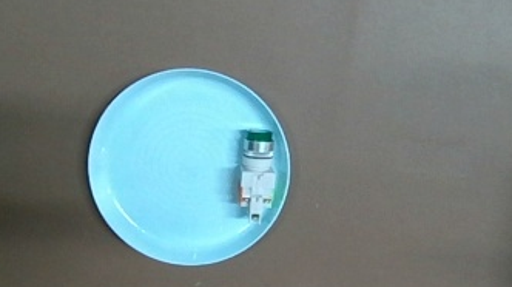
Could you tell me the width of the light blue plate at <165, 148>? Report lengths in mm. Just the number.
185
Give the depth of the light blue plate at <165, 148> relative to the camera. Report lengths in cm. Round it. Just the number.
56
